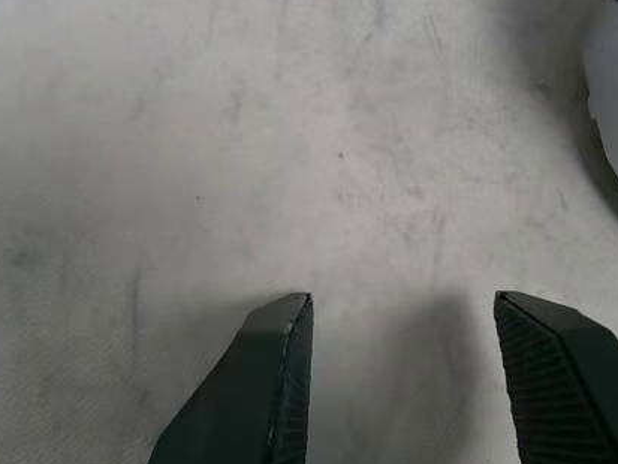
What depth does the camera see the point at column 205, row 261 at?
approximately 4.3 inches
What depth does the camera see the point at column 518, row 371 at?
approximately 3.7 inches
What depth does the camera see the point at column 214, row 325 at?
approximately 4.1 inches
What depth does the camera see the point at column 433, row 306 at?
approximately 4.4 inches
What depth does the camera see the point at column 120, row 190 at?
approximately 4.5 inches
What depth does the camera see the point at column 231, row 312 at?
approximately 4.2 inches
